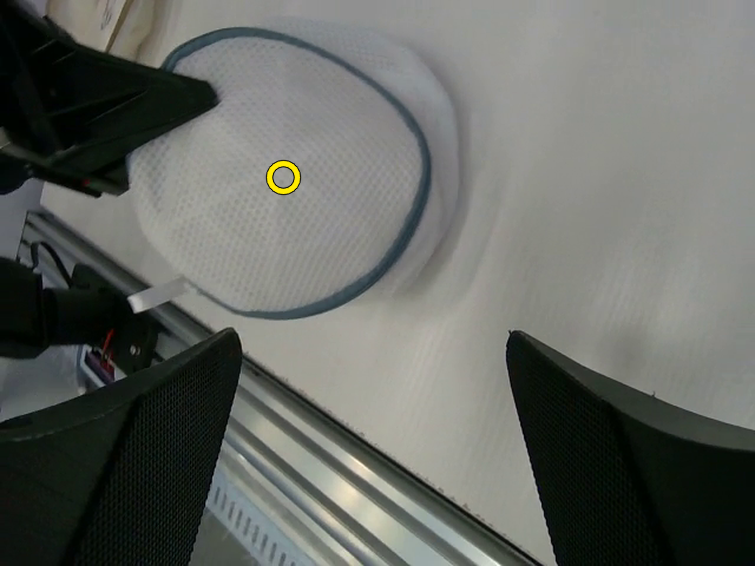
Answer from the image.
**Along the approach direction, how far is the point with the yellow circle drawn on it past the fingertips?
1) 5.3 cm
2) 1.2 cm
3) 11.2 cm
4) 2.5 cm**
3) 11.2 cm

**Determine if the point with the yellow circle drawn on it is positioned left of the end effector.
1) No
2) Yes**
2) Yes

